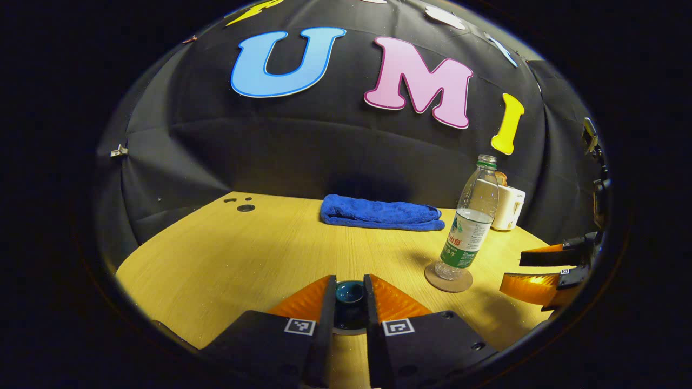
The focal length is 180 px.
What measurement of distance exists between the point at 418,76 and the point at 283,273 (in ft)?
2.05

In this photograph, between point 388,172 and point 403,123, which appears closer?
point 403,123

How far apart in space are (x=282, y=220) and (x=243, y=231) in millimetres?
111

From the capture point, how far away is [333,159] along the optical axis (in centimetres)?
50.0

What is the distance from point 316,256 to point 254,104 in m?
0.48

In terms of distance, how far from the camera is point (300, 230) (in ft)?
1.26

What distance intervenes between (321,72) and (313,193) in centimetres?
43.0

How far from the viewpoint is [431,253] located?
323mm

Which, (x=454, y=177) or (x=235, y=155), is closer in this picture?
(x=235, y=155)

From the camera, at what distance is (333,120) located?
433 millimetres

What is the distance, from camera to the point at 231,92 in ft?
1.07

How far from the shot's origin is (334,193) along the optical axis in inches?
22.51

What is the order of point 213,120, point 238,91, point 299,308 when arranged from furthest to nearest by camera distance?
point 213,120 > point 238,91 > point 299,308

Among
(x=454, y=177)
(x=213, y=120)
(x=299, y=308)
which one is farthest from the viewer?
(x=454, y=177)

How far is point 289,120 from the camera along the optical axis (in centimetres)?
42.1

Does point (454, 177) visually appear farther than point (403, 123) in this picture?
Yes

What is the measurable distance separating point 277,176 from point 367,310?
0.53 meters

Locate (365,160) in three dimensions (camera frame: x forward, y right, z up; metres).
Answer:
(0.507, 0.045, 0.127)

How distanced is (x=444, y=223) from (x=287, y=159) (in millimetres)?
505

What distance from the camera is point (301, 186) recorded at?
55.1 cm

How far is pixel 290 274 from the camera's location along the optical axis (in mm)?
235

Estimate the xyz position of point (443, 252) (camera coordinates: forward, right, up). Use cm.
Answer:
(24.1, 15.1, -9.9)

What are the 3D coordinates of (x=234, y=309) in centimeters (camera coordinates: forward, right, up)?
(13.8, -14.6, -15.9)
